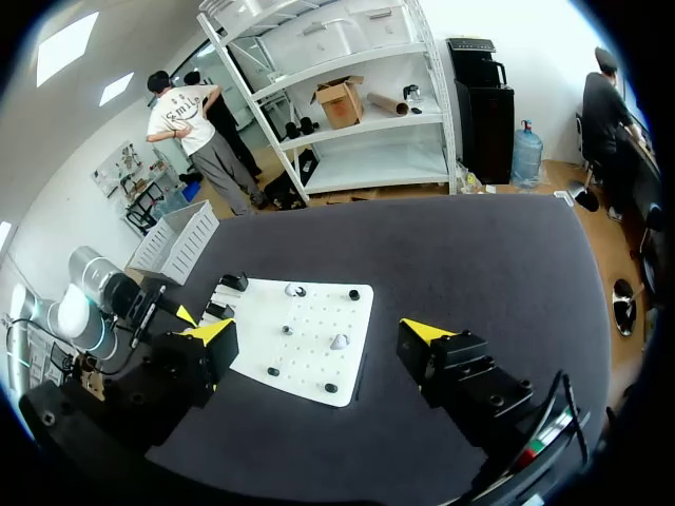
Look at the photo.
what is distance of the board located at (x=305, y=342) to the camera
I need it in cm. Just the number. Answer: 26.8
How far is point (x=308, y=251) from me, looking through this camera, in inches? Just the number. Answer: 15.1
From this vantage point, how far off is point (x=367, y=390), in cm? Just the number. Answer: 20.6
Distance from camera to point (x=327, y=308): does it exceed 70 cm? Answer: Nope
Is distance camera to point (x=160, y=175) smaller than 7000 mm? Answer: Yep
